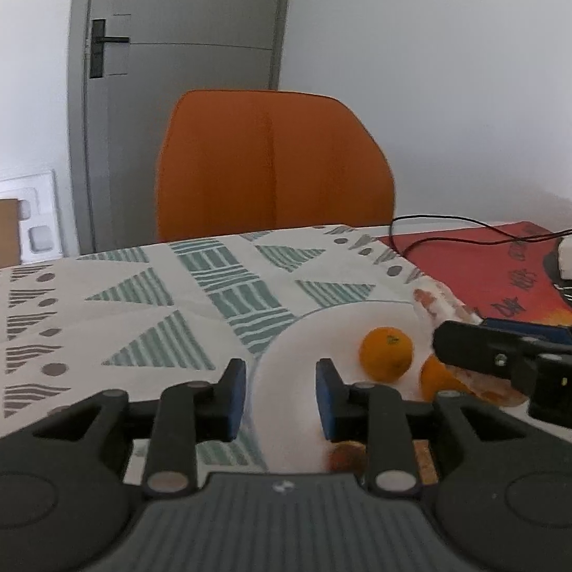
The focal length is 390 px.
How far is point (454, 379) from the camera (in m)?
0.22
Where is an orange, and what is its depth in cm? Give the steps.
Pixel: (386, 352)
Edge pixels: (359, 355), (413, 355)
Span in pixels = 413 − 359 = 54 px
Actual span ≈ 3.7 cm
Distance = focal length × actual span ÷ span in pixels = 390 × 3.7 ÷ 54 = 26.7 cm
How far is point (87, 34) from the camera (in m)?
1.09
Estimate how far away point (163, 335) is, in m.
0.28
